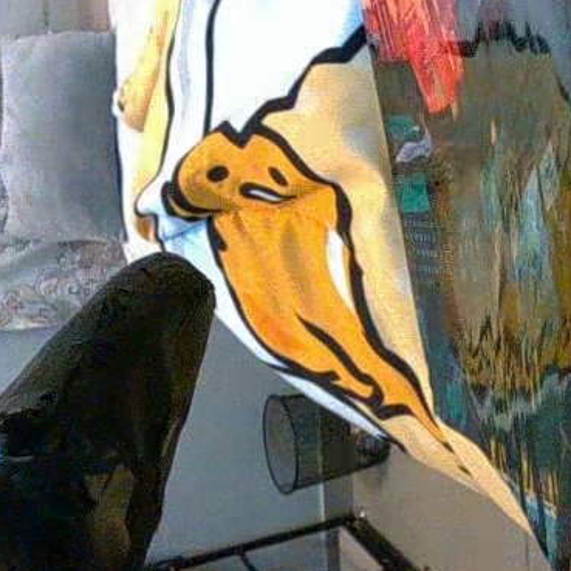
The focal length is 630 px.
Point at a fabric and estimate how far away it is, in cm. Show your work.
Location: (58, 155)
Edges: (53, 35), (62, 240)
Apparent size = √((62 − 53)² + (240 − 35)²) = 205 px
Physical size ≈ 29.2 cm
Distance from the camera = focal length × physical size / apparent size = 630 × 29.2 / 205 = 89.7 cm
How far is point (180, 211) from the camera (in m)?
0.302
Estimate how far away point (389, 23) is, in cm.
17.6
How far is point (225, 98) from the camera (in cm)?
26.3
